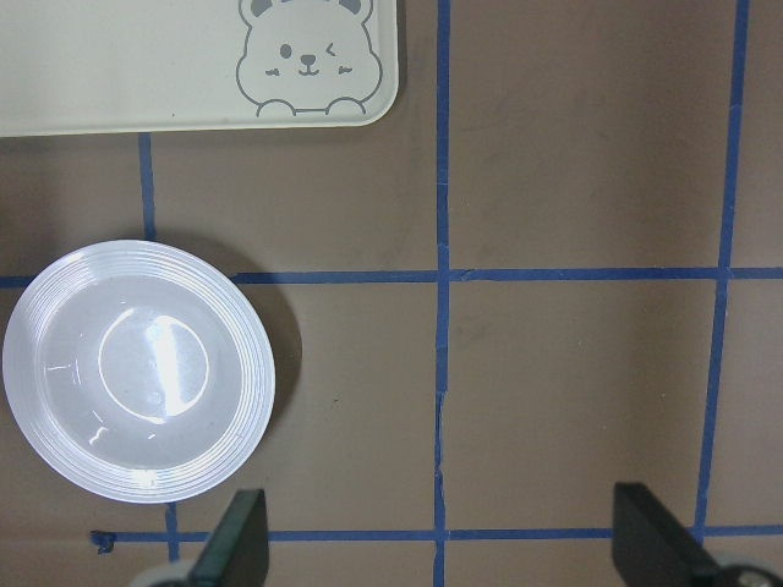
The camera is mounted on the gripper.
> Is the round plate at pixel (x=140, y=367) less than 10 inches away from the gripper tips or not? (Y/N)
N
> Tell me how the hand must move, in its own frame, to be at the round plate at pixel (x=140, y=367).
9.2 inches to the left, then 1.4 inches down, then 12.9 inches forward
